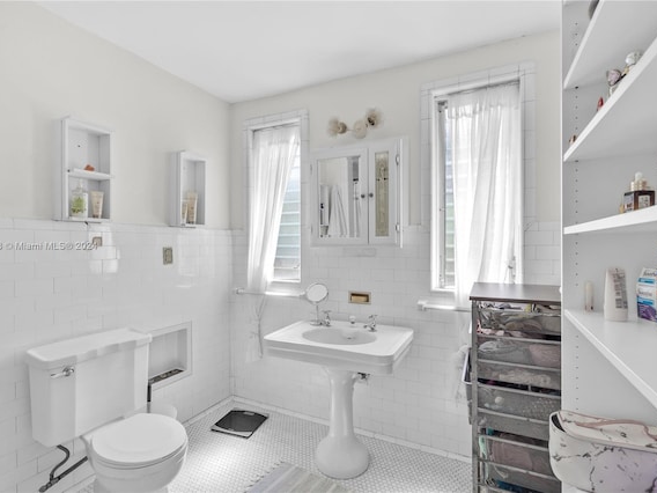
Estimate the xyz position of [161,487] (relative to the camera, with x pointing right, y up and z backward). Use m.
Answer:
(-0.76, -1.10, -1.64)

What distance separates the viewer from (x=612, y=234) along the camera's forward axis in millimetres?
1206

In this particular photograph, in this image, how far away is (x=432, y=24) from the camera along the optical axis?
81.1 inches

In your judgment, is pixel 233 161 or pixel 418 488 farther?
pixel 233 161

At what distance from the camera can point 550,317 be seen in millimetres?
1552

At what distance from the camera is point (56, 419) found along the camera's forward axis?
1.71m

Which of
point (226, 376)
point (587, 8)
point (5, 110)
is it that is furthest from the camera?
point (226, 376)

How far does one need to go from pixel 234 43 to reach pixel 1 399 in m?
2.26

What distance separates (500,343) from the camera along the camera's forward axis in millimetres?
1633

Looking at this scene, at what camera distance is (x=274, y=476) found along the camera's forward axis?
2.18 metres

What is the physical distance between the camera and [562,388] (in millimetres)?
1267

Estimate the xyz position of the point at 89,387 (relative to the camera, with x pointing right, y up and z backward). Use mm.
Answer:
(-1231, -723, -1844)

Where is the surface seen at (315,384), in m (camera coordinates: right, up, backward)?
(-0.11, -1.06, -2.80)

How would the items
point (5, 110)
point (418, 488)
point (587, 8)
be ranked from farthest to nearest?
point (418, 488)
point (5, 110)
point (587, 8)

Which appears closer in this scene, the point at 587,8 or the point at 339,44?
the point at 587,8

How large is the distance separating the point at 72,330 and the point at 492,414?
86.5 inches

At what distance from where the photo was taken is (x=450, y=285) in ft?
8.08

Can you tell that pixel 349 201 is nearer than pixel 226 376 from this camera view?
Yes

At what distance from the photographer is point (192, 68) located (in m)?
2.54

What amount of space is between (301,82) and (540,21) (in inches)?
60.5

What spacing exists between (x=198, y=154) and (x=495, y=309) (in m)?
2.32

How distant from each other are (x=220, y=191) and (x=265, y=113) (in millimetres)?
741

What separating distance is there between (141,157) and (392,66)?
5.94 ft
